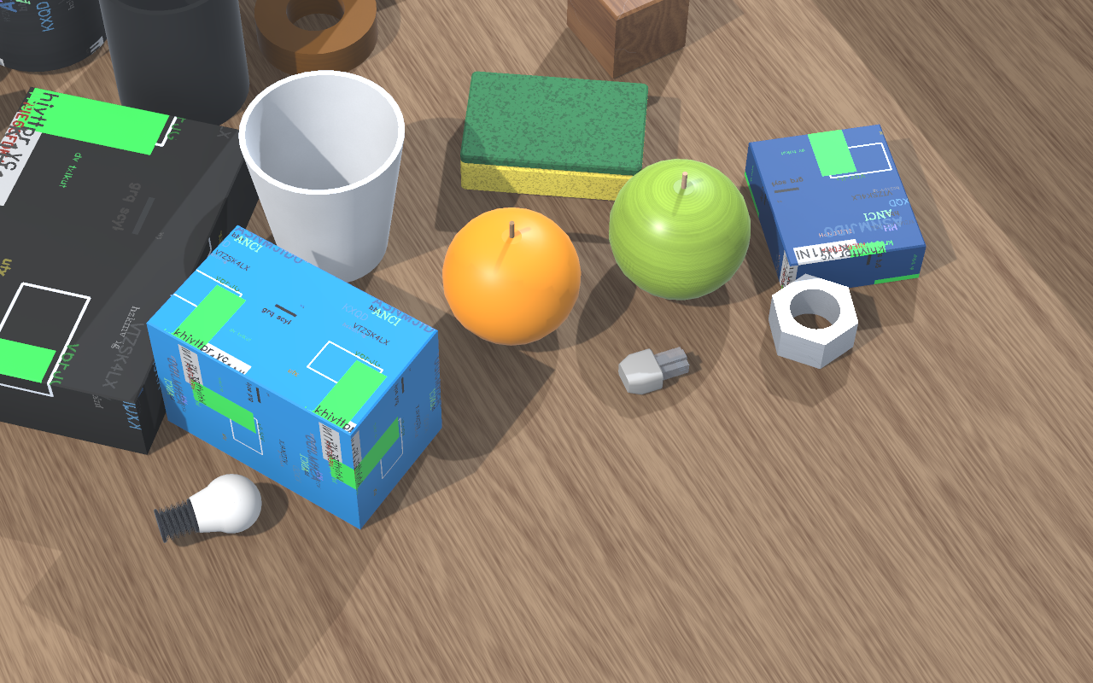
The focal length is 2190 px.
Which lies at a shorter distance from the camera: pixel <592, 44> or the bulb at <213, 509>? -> the bulb at <213, 509>
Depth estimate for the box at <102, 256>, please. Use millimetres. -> 1062 millimeters
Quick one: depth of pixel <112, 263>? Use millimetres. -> 1060 millimeters
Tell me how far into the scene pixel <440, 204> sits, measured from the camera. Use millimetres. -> 1142 millimeters
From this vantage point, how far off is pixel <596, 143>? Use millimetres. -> 1132 millimeters
